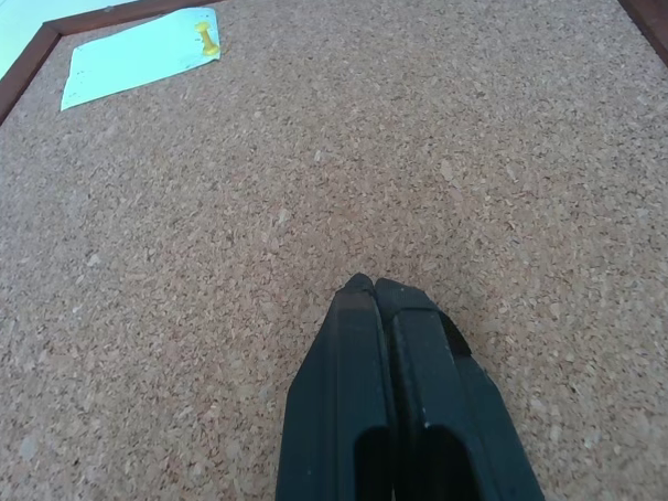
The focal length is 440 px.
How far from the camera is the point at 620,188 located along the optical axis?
11.0 centimetres

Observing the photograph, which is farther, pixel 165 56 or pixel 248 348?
pixel 165 56

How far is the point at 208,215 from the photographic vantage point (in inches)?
5.31

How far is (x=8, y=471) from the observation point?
101 mm

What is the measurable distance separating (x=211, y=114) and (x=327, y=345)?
12.3 centimetres

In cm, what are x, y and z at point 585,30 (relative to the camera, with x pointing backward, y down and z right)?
(-14.9, -7.7, 8.8)

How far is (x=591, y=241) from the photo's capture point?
103 mm

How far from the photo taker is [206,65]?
18.9 cm

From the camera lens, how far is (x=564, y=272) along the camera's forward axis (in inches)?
3.95

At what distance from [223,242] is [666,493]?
114 millimetres

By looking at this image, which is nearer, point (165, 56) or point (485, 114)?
point (485, 114)

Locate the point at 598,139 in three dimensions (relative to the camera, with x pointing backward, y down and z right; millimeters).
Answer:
(-121, -31, 74)

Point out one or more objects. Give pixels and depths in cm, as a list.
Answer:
- yellow pushpin [207,39]: 20.2 cm
- note [140,57]: 20.7 cm

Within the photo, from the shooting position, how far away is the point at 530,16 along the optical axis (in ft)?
0.527

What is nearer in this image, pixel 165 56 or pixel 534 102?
pixel 534 102

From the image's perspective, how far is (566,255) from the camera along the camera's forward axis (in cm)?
10.3

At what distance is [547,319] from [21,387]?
132 millimetres

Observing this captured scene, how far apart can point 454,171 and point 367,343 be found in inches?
2.80
